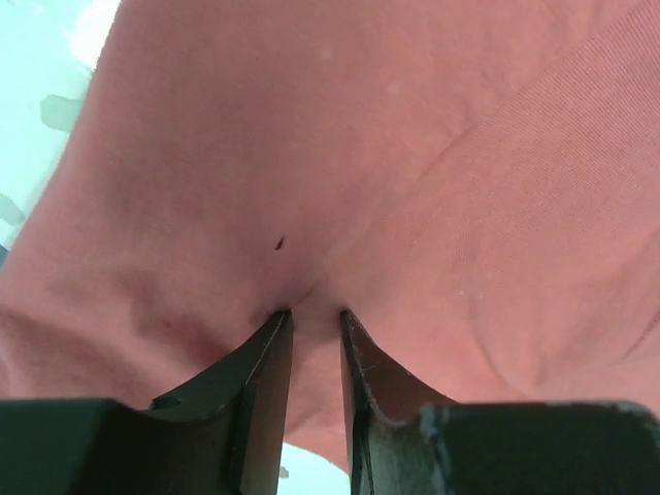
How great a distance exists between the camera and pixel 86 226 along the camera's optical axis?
0.110m

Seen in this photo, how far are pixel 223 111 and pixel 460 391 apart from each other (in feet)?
0.546

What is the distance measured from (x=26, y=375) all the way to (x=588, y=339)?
228 millimetres

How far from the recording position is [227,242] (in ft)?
0.400

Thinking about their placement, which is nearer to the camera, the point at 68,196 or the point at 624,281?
the point at 68,196

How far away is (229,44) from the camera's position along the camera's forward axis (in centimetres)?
9.4

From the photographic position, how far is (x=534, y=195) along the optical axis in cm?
13.3

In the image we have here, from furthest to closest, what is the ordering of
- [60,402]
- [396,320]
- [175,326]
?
[396,320] → [175,326] → [60,402]

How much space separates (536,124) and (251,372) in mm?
105

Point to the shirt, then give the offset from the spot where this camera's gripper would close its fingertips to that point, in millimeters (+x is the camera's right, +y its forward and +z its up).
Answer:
(362,156), offset (16, -33, 52)

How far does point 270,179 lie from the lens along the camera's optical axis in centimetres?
11.4

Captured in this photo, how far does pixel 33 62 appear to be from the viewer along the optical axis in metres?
0.091

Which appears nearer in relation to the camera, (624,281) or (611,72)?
(611,72)

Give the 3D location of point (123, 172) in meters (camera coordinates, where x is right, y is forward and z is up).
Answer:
(-0.055, 0.103, 0.020)

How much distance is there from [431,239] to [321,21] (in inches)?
2.99

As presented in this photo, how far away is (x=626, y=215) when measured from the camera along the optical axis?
14.4 centimetres

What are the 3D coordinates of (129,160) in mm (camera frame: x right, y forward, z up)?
(-53, 102, 23)

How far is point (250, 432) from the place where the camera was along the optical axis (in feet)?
0.231
